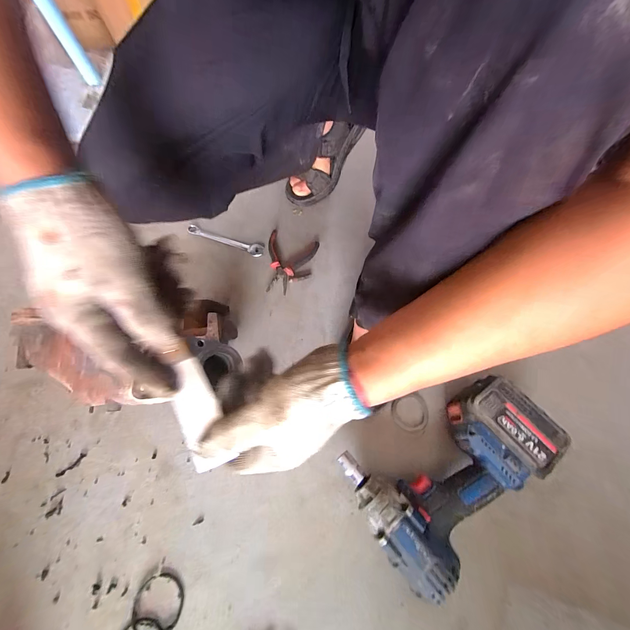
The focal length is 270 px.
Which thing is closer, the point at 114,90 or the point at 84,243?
the point at 84,243

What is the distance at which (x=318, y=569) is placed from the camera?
0.35 metres

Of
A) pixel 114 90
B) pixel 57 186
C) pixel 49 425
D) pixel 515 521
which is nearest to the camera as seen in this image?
pixel 57 186

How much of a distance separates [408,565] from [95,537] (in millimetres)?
410

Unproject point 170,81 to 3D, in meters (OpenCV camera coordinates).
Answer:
(-0.158, -0.256, 0.295)

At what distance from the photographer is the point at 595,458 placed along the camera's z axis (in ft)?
1.33

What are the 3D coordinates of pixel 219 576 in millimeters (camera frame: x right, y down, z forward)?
(-123, 336, 345)

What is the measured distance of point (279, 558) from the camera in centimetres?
35.3

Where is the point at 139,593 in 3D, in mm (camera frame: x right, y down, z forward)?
(-221, 351, 339)

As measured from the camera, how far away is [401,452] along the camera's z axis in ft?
1.32

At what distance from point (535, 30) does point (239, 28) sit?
0.958 ft

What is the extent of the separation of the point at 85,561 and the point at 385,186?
0.58 meters

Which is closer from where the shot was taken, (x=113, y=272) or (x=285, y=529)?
(x=113, y=272)

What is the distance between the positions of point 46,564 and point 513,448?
623mm

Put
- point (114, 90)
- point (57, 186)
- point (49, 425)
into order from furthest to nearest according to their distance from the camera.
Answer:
point (49, 425) → point (114, 90) → point (57, 186)

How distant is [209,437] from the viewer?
0.682 feet

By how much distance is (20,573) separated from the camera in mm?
349

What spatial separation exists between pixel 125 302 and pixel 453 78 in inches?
8.97

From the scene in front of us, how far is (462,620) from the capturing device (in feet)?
1.05

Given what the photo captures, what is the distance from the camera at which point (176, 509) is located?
377 millimetres

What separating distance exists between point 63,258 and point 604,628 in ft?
2.10

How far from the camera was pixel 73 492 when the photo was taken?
1.276ft
